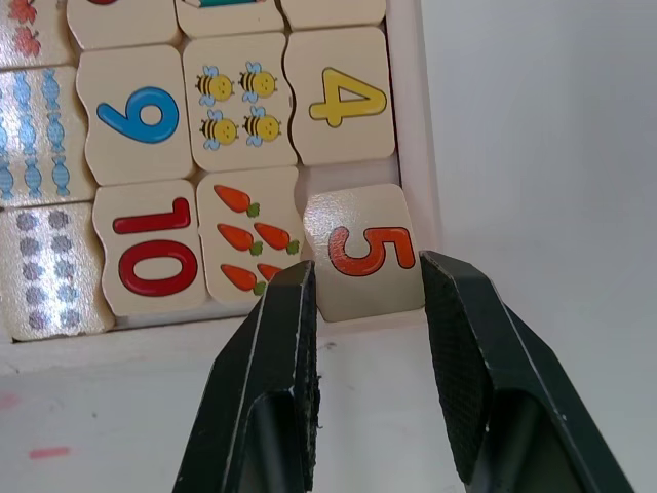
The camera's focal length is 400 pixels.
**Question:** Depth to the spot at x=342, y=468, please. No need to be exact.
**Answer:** Approx. 12 centimeters

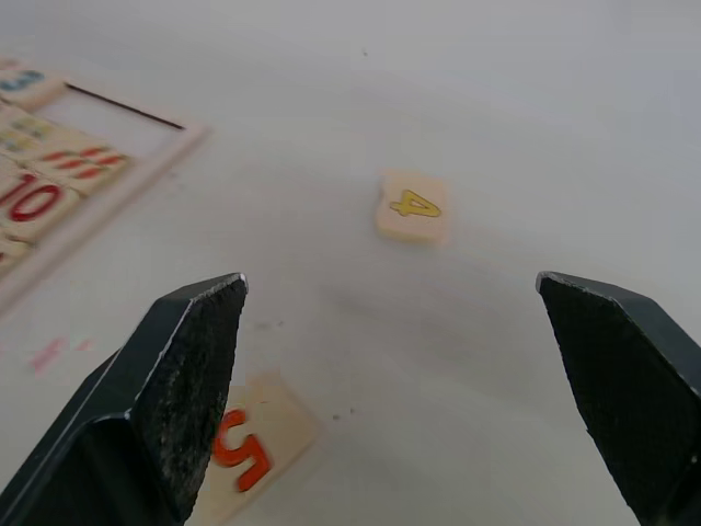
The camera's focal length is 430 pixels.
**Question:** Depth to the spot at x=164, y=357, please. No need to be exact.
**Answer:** Approx. 6 centimeters

